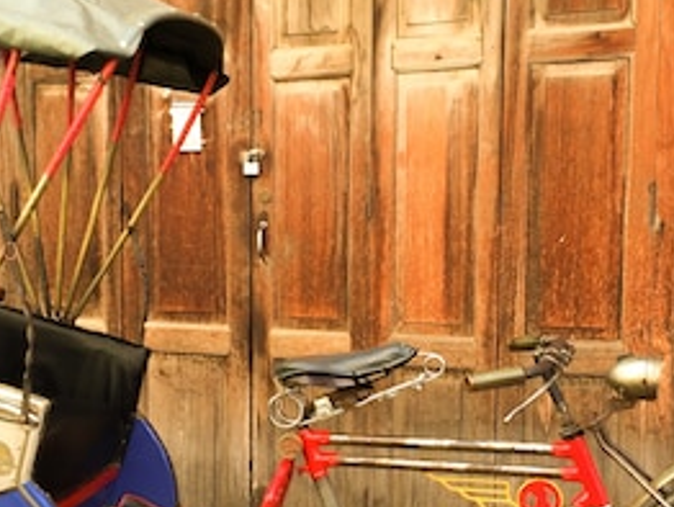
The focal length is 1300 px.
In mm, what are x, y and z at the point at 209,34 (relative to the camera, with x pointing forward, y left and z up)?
(3763, 360, 613)

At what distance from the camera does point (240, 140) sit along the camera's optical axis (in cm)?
535

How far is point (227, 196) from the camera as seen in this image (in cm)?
538

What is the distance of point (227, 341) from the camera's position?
5364mm

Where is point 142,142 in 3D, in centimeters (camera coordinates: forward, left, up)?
(554, 82, 46)

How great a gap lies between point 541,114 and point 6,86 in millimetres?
2266

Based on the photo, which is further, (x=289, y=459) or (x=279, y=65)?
(x=279, y=65)

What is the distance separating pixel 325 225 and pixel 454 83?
0.75 meters

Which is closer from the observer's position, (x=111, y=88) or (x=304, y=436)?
(x=304, y=436)

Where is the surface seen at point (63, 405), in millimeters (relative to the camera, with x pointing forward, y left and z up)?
(3863, 818, -454)

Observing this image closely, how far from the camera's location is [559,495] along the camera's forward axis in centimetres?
340

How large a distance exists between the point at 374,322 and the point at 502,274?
56cm

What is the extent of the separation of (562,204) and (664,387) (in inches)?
30.0

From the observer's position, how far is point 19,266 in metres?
3.55

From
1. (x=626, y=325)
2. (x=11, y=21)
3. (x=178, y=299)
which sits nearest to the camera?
(x=11, y=21)

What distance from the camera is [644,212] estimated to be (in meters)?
4.63

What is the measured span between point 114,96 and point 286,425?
2505 millimetres

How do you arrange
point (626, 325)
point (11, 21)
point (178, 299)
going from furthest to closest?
point (178, 299) > point (626, 325) > point (11, 21)

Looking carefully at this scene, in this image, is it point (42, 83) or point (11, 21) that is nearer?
point (11, 21)

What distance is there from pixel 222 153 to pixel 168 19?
2123 mm

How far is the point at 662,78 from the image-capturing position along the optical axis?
15.1 ft

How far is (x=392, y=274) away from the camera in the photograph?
506 centimetres

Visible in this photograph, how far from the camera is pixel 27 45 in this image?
3011 mm
